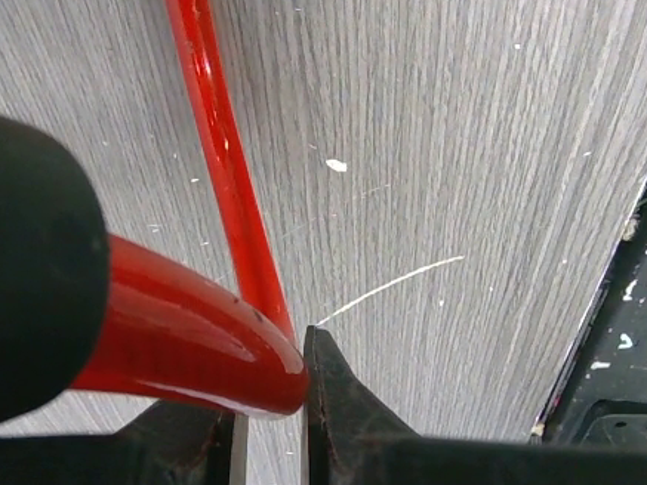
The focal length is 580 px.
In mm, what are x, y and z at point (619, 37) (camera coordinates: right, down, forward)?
(92, -64, 190)

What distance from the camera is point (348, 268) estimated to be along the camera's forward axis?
0.864 feet

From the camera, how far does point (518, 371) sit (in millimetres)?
316

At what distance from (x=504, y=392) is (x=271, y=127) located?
20.9 cm

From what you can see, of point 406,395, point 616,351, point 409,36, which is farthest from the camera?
point 406,395

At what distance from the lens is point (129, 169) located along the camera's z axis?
0.23m

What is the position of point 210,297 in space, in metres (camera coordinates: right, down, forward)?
(-0.013, 0.007, 0.068)

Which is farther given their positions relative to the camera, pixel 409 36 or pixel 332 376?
pixel 409 36

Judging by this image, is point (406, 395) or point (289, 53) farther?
point (406, 395)

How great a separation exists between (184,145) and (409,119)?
0.08m

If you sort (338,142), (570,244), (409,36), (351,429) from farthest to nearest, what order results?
(570,244), (338,142), (409,36), (351,429)

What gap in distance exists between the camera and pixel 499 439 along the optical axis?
14.36 inches

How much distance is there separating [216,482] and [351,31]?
6.15 inches

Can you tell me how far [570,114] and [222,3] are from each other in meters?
0.12

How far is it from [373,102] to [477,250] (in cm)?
8.6

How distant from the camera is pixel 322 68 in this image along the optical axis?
0.20 m

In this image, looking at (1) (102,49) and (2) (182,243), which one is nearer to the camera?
(1) (102,49)

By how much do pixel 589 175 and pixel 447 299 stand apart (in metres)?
0.08

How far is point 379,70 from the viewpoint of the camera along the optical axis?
19.8 cm

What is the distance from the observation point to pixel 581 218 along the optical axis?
0.24 metres

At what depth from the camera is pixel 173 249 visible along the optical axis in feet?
0.84

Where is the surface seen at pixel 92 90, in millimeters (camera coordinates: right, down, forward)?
(-82, -54, 204)

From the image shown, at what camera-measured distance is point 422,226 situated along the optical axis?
0.805 feet
